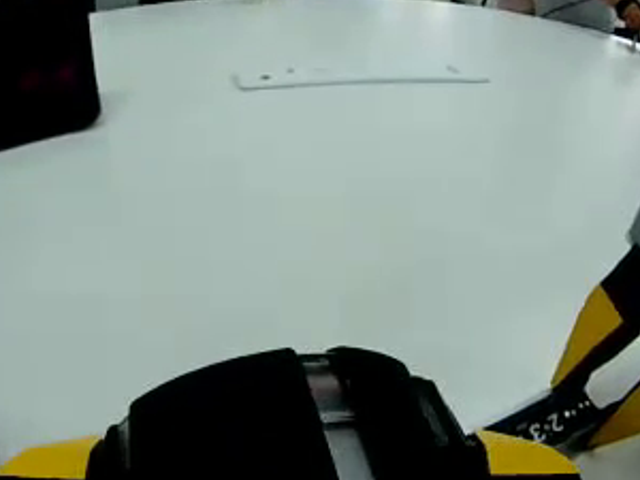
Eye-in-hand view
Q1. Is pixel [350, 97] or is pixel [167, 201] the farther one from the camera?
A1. pixel [350, 97]

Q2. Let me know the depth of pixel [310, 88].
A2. around 43.6 centimetres

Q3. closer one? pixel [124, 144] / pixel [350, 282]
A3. pixel [350, 282]

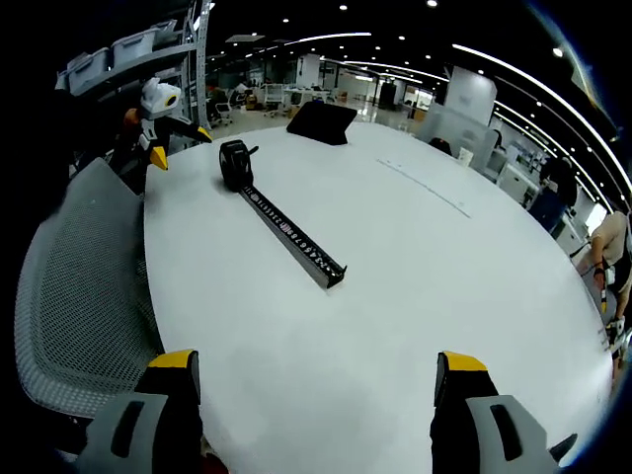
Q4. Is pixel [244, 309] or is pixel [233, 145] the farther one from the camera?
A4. pixel [233, 145]

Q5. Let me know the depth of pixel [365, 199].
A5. around 35.5 centimetres

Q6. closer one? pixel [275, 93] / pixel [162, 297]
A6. pixel [162, 297]

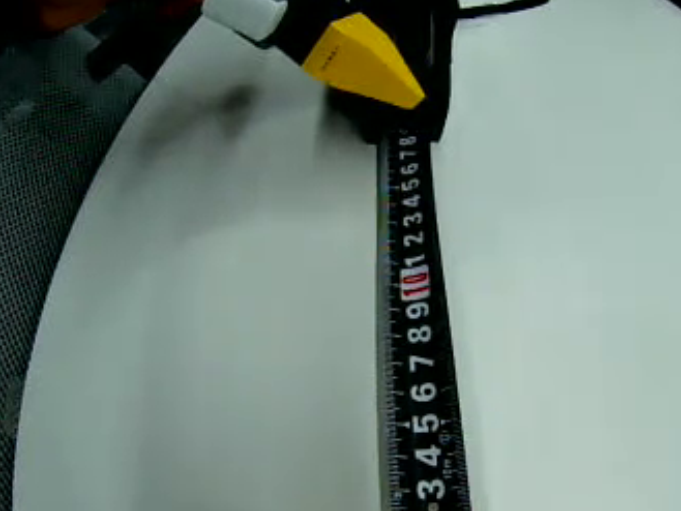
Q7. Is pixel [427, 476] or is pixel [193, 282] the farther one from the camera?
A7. pixel [193, 282]

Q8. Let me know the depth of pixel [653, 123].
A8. around 19.8 centimetres

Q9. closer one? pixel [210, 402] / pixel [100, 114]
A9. pixel [210, 402]

